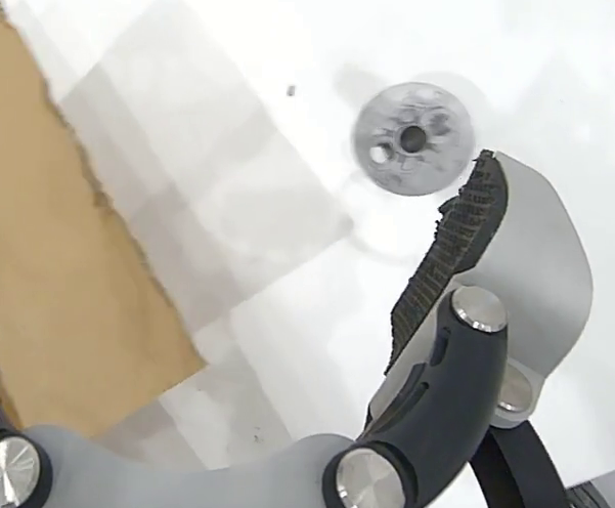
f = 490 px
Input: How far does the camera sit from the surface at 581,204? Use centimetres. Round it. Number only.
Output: 29
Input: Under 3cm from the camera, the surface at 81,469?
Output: no
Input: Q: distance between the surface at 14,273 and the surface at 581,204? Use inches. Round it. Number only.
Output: 12
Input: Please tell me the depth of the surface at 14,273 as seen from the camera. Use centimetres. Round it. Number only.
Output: 23
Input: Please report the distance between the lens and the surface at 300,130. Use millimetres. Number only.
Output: 330
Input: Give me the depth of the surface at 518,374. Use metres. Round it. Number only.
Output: 0.10
